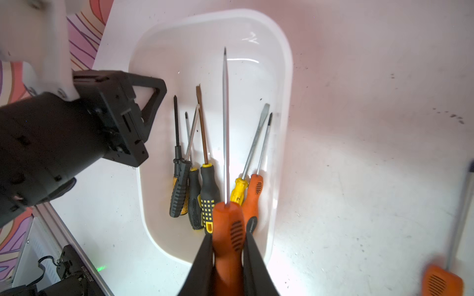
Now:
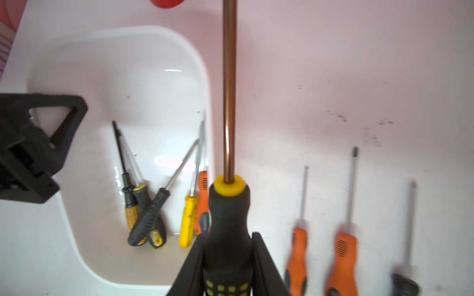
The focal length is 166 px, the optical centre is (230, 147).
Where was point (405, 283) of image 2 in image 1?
out of view
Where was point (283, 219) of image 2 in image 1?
[349, 231]
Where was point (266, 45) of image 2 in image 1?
[349, 25]
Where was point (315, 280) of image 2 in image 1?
out of view
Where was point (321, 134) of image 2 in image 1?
[418, 137]
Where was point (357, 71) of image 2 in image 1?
out of view
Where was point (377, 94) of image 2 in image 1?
out of view
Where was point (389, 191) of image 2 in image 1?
out of view
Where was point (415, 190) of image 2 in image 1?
out of view
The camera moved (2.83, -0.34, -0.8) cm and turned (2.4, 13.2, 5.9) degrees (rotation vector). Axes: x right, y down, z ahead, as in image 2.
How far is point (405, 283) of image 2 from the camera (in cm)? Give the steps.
In image 1: out of view, so can't triangulate
Depth by eye ~ 17.7 cm
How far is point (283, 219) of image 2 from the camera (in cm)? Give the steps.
In image 1: (349, 231)
Lens distortion: small, but non-square pixels can throw off triangulation
Depth by eye ~ 21.7 cm
